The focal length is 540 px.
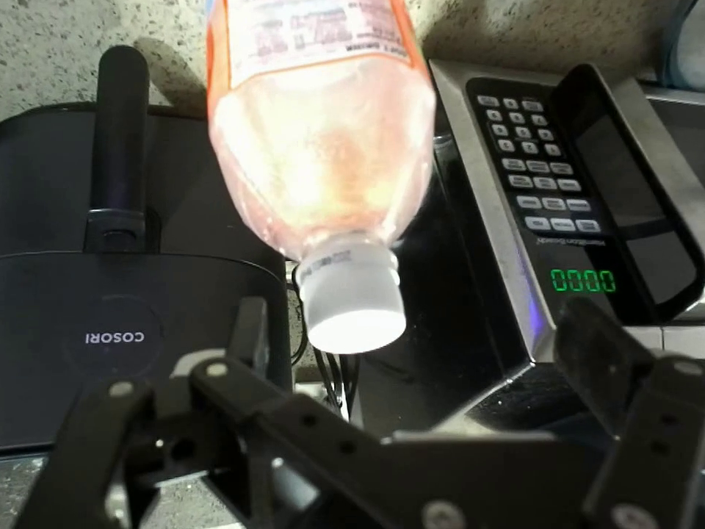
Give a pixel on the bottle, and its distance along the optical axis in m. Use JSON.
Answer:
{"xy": [321, 154], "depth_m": 0.172}

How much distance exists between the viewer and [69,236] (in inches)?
14.51

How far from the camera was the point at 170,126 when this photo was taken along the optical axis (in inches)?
17.19

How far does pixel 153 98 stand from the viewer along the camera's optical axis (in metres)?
0.45

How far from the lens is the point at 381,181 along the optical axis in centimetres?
17.9

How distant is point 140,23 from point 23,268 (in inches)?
7.87

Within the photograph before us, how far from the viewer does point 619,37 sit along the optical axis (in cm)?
49.1

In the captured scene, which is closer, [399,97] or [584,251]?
[399,97]

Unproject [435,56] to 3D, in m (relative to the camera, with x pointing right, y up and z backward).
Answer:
(0.071, 0.179, -0.471)

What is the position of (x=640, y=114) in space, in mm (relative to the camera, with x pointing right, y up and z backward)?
(200, 105, -392)

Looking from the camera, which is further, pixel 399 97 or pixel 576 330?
pixel 399 97

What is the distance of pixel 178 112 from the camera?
1.547 feet

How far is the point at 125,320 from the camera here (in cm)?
34.7

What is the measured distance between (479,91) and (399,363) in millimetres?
234

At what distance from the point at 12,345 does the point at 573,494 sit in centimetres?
34.6

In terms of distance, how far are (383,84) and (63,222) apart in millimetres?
299

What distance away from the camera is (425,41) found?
1.496ft

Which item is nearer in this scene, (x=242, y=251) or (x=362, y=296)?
(x=362, y=296)
